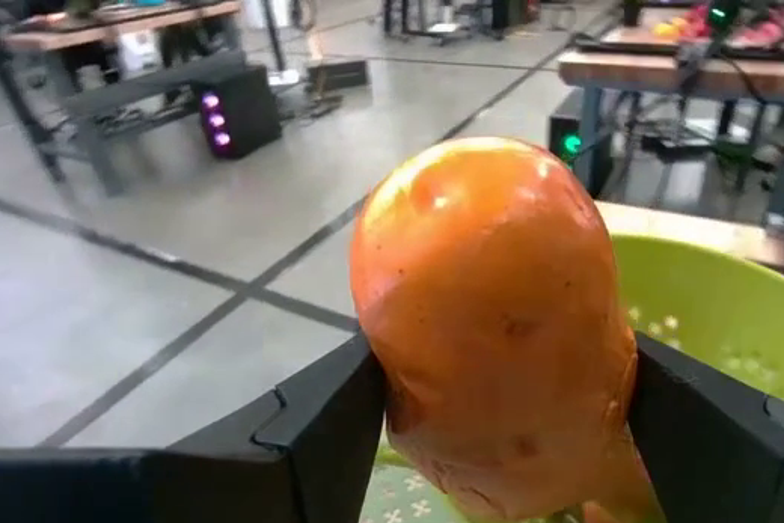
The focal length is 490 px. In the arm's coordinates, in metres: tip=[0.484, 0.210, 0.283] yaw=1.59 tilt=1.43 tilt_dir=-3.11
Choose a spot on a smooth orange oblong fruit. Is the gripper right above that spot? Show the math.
Smooth orange oblong fruit: pixel (493, 324)
Where the gripper would land: (504, 360)
Error right in the image ≈ -0.003 m
Error up in the image ≈ -0.020 m (measured parallel to the ground, though from here the point appears above the landing spot)
Image right, in the arm's axes = (cos(yaw), sin(yaw)) = (cos(1.59), sin(1.59)) = (-0.019, 1.000)
Image up, in the arm's axes = (-sin(yaw), cos(yaw)) = (-1.000, -0.019)
Move = error right × image right + error up × image up = -0.003 × (-0.019, 1.000) + (-0.020) × (-1.000, -0.019) = (0.020, -0.003) m
Target = tip + move = (0.484, 0.210) + (0.020, -0.003) = (0.504, 0.207) m
Distance to move = √(0.020² + (-0.003)²) = 0.02022 m
Lined up (within 0.02 m)? 0.02022 ≥ 0.02, so no
